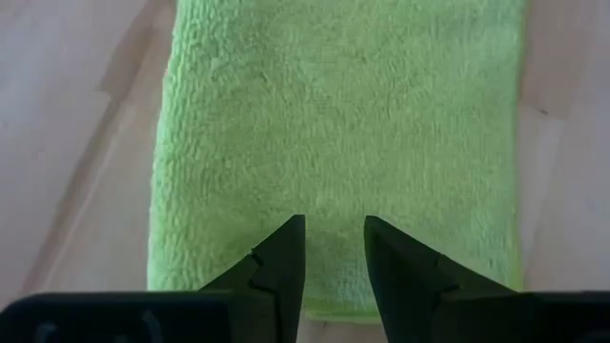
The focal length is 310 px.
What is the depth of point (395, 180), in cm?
12.6
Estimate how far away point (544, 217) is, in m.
0.143
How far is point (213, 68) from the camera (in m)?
0.115
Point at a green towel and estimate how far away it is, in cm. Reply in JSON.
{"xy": [337, 119], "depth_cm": 12.4}
